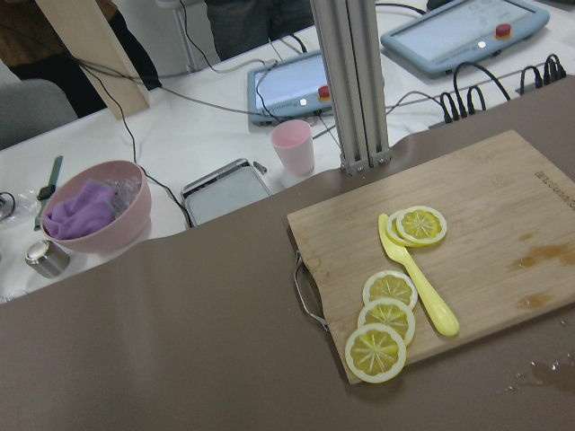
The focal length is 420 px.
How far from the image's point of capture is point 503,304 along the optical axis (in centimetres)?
41.0

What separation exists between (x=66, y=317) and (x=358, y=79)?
0.427 metres

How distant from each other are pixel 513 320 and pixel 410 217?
13.8cm

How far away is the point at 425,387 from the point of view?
0.395 metres

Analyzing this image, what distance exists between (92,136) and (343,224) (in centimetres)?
66.1

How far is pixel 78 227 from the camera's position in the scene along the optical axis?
1.751 feet

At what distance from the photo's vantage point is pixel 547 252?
41.8cm

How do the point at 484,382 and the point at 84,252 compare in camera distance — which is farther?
the point at 84,252

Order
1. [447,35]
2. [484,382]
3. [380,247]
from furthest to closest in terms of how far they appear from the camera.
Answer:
[447,35] → [380,247] → [484,382]

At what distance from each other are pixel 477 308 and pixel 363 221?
0.143 meters

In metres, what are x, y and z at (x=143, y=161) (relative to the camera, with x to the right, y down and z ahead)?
(-0.283, -0.111, 0.819)

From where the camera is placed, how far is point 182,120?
83.8 cm

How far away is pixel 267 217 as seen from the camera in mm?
496

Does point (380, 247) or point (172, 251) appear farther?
point (172, 251)

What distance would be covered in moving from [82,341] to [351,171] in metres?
0.360

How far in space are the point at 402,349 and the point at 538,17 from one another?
636 mm

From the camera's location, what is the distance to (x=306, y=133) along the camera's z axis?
55.3 cm

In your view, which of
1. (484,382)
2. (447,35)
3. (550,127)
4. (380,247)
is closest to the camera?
(484,382)

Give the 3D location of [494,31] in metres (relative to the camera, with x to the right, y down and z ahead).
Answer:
(0.387, -0.349, 0.781)

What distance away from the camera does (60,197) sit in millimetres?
572

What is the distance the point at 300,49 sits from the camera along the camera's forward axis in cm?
89.5

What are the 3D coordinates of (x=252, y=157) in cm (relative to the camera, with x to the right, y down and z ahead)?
(-6.3, -10.5, 72.7)

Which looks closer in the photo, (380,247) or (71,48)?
(380,247)
